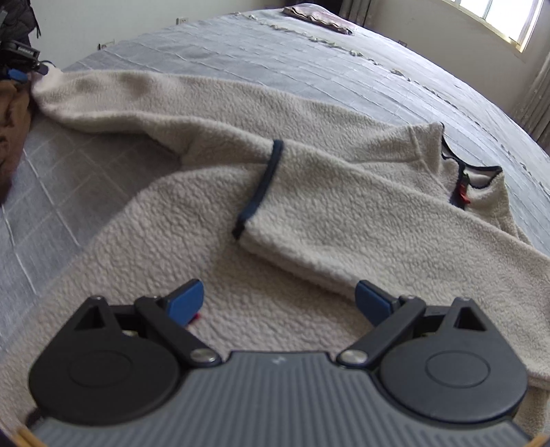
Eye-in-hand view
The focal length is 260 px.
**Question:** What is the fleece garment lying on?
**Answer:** A grey bedspread

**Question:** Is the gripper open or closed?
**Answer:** It's open

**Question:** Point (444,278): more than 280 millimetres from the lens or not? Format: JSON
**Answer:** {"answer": false}

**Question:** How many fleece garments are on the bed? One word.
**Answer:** One

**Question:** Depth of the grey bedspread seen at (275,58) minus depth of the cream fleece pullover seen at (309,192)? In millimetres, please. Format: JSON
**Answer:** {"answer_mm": 237}

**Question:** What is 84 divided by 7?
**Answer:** 84 divided by 7 is 12.

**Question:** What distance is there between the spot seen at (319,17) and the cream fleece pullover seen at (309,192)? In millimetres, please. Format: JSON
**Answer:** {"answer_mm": 1033}

